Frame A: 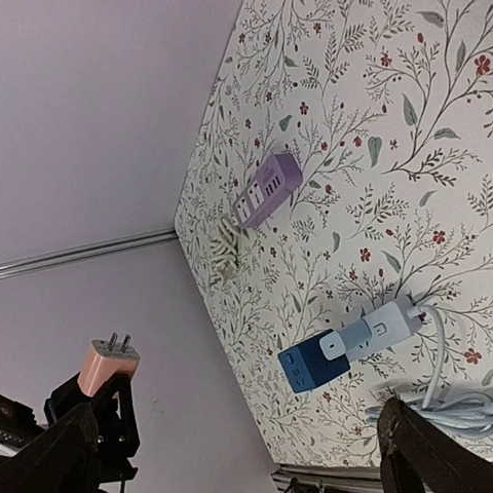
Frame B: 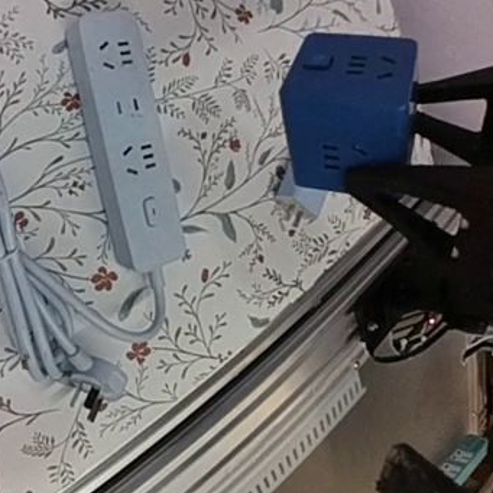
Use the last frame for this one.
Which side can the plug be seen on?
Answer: left
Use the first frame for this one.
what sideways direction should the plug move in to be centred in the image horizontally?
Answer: right
